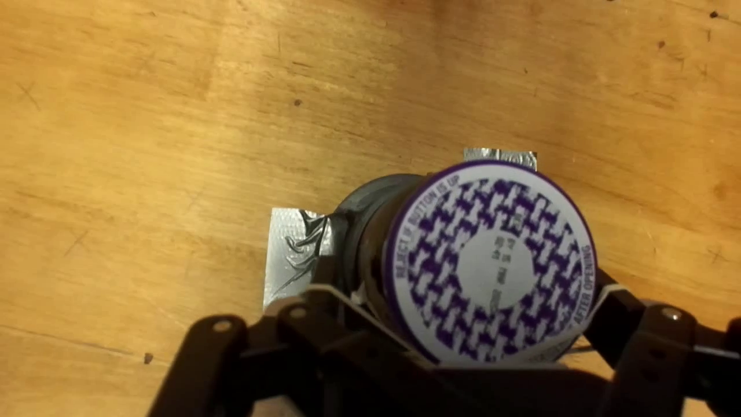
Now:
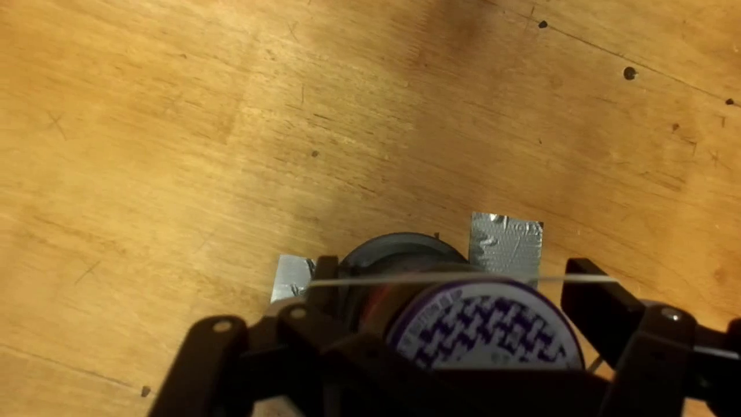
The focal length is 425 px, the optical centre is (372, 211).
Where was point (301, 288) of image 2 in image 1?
[296, 239]
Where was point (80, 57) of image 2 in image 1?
[45, 24]
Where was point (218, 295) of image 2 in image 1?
[213, 254]
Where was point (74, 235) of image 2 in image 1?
[58, 206]
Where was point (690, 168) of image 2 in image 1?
[680, 85]
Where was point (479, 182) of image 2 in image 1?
[467, 118]
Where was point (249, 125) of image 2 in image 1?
[227, 80]
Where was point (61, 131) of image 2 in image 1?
[33, 102]
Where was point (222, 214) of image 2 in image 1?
[209, 172]
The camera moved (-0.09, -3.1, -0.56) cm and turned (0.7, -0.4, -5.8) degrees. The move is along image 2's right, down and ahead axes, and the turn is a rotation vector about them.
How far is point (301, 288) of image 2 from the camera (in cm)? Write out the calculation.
Match in image 1: (296, 239)
Lens distortion: small
Corrected for the turn = (296, 239) rotated by (-0.7, 0.4, 5.8) degrees = (296, 236)
Parallax in y = 236 - 288 = -52 px
Pixels from centre = 236 - 211 = 25 px
Depth = (focal length * move down - pixels from centre * move ahead) / parallax = (425 * (-3.1) - 25 * (-0.56)) / (-52) = (-1317.5 - (-14)) / (-52) = -1303.5 / (-52) = 25.1 cm
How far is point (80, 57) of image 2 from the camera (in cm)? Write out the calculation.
Match in image 1: (45, 24)
Lens distortion: small
Corrected for the turn = (45, 24) rotated by (-0.7, 0.4, 5.8) degrees = (72, 0)
Parallax in y = 0 - 57 = -57 px
Pixels from centre = 0 - 211 = -211 px
Depth = (focal length * move down - pixels from centre * move ahead) / parallax = (425 * (-3.1) - (-211) * (-0.56)) / (-57) = (-1317.5 - 118.16) / (-57) = -1435.66 / (-57) = 25.2 cm
